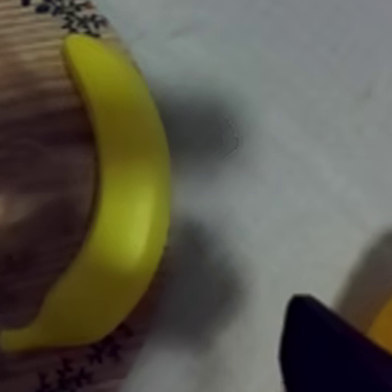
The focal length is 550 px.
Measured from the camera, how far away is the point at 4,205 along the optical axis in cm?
24.4

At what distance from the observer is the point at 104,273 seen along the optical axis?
21.9cm

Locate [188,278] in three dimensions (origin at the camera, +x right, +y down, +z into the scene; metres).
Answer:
(-0.003, 0.040, 0.265)

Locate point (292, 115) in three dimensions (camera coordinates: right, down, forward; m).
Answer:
(0.052, -0.044, 0.289)

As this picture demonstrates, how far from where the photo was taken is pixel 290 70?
0.292 m

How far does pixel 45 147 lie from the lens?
25.0 cm

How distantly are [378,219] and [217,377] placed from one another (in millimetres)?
125

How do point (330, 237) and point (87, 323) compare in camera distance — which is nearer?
point (87, 323)

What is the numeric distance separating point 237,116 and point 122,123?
7.7cm

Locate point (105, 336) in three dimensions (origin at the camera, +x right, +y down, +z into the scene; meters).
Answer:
(-0.041, 0.065, 0.240)

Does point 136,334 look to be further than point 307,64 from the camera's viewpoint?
No

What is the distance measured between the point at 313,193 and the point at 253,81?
6.8cm

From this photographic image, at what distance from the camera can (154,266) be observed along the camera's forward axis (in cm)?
22.8

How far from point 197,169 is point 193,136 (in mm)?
17

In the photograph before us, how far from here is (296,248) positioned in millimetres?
282

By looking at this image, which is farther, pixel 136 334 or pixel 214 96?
pixel 214 96

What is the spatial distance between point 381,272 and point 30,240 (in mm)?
191

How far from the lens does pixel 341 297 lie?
0.935 ft

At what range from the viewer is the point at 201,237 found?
0.883 feet

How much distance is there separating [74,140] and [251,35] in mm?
114

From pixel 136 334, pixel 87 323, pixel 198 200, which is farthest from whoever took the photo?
pixel 198 200

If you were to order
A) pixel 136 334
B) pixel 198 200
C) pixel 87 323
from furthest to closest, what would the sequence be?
1. pixel 198 200
2. pixel 136 334
3. pixel 87 323

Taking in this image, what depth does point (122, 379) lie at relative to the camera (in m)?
0.240
